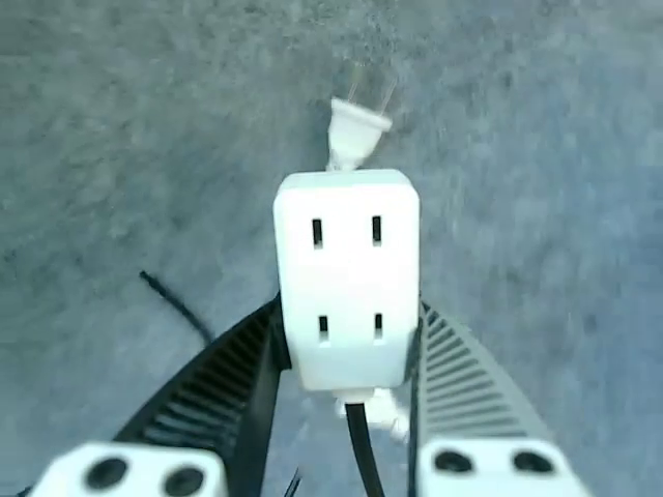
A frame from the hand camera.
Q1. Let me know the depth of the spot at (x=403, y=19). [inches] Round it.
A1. Roughly 6 inches.

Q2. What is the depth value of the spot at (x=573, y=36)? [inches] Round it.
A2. The camera is 6 inches from the spot at (x=573, y=36).

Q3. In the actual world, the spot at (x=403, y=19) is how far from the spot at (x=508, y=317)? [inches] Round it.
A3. approx 5 inches

